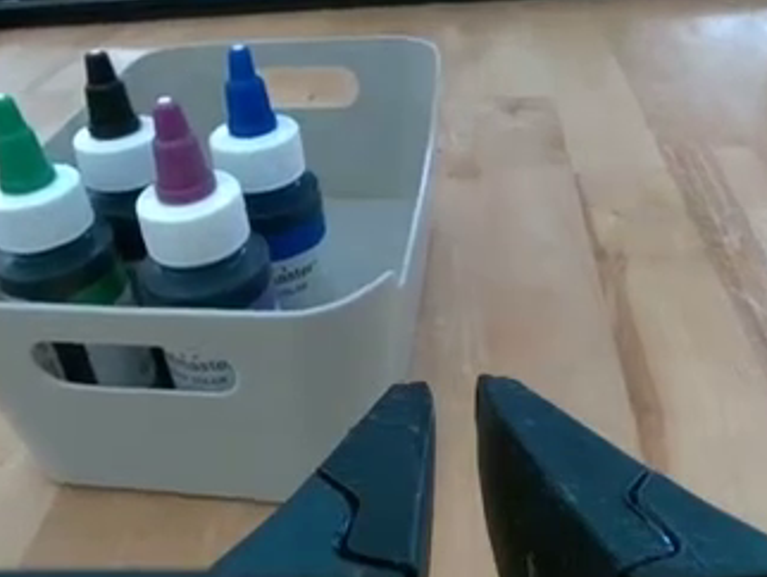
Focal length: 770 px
| pre-approach end effector alignment for the blue-tipped bottle near (256, 144) (centimeters; use signs: + is left and up) | (+4.6, +1.1) |
| the blue-tipped bottle near (256, 144) observed depth (centimeters) | 22.7 |
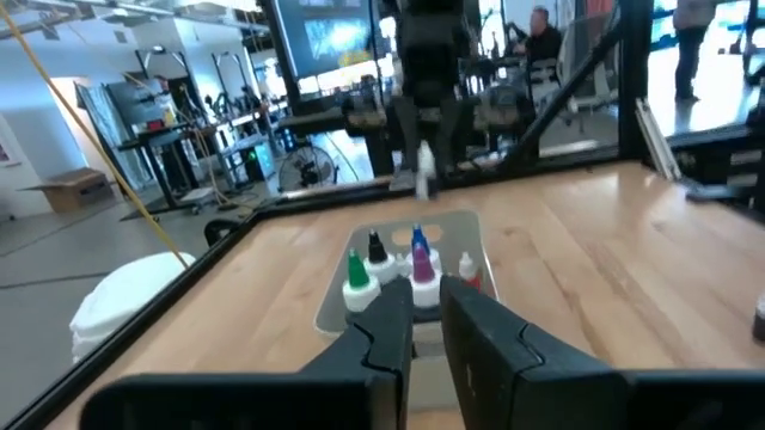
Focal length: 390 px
| the pale grey rectangular tray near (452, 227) observed depth (centimeters) | 42.2 |
